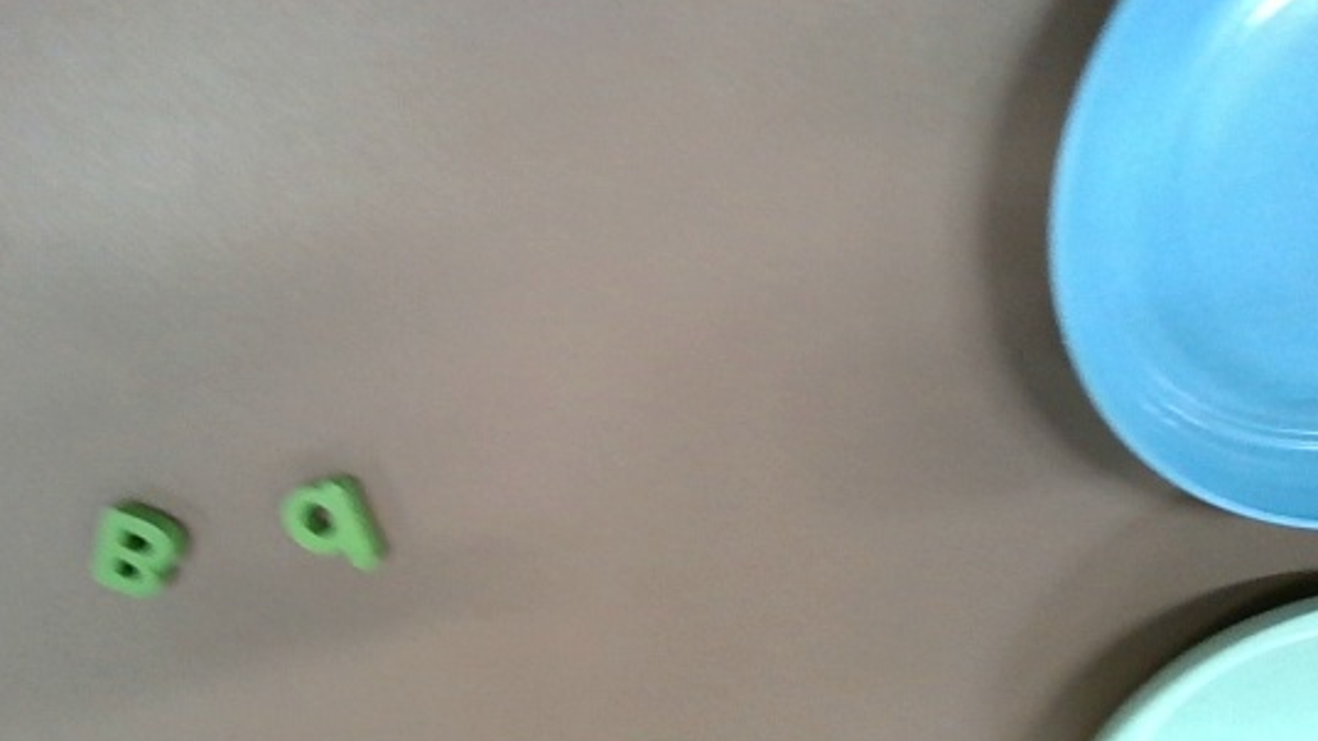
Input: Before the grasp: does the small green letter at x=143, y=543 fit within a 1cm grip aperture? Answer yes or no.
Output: No
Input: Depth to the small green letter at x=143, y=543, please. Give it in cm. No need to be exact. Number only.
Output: 32
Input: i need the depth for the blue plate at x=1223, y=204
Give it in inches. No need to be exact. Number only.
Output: 10
